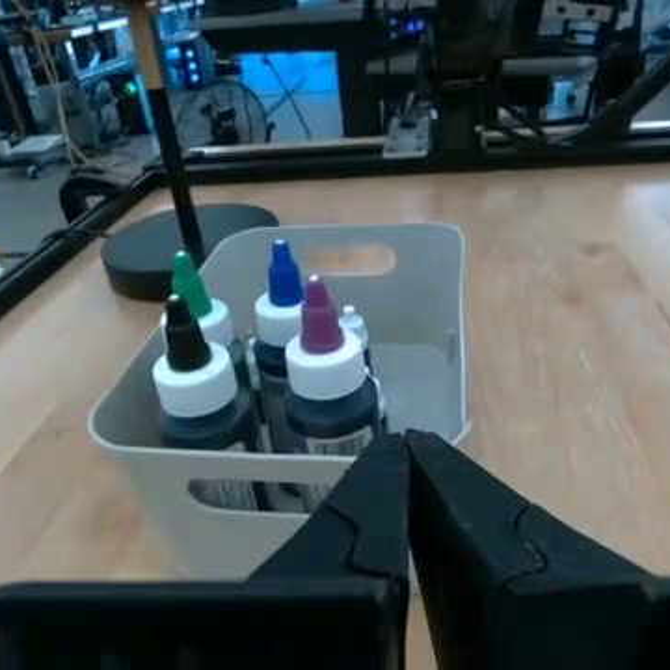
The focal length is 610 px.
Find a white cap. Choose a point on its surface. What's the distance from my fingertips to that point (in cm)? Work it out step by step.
Where the fingertips would meet: pixel (399, 447), depth ≈ 11.0 cm
White cap: pixel (196, 393), depth ≈ 20.1 cm
Ahead = object depth - fingertip depth = 20.1 - 11.0 = 9.1 cm
Right of the fingertips ≈ -5.9 cm
Down from the fingertips ≈ -0.2 cm
Distance = √(ahead² + right² + down²) = √(9.1² + (-5.9)² + (-0.2)²) = 10.8 cm
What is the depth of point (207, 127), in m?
3.34
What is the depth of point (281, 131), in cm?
327.5
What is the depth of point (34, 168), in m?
4.00
